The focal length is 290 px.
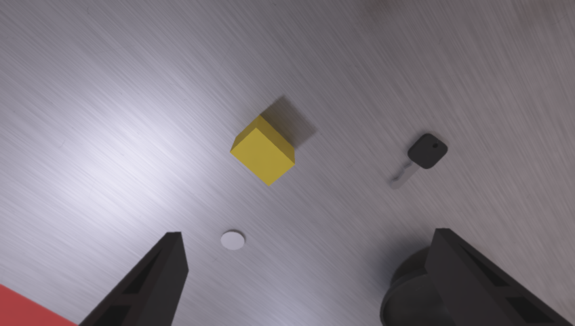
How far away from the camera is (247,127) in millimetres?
203

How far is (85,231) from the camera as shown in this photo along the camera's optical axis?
0.828ft

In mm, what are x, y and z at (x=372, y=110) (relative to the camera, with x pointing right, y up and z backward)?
(59, 36, -203)

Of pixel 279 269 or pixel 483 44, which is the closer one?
pixel 483 44

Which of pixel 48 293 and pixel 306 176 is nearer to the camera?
pixel 306 176

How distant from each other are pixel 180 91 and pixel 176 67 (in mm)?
15

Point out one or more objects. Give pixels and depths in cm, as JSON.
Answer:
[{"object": "coin", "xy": [232, 240], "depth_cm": 25.4}, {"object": "block", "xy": [263, 151], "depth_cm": 18.9}, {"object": "key", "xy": [421, 157], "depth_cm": 21.5}]

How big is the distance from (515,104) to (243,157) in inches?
7.43

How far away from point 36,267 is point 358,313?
1.027 feet

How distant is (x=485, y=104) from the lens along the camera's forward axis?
0.659 feet

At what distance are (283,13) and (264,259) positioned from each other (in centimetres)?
20.1

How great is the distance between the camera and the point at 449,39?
7.15 inches

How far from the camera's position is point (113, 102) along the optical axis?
200mm

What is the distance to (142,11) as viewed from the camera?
0.175 m

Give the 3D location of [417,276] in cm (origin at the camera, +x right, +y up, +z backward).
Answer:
(10.8, -9.5, -24.4)

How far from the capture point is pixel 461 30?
7.06 inches

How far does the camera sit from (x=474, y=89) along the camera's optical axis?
0.196 meters

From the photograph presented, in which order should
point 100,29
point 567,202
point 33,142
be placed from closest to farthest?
point 100,29 < point 33,142 < point 567,202
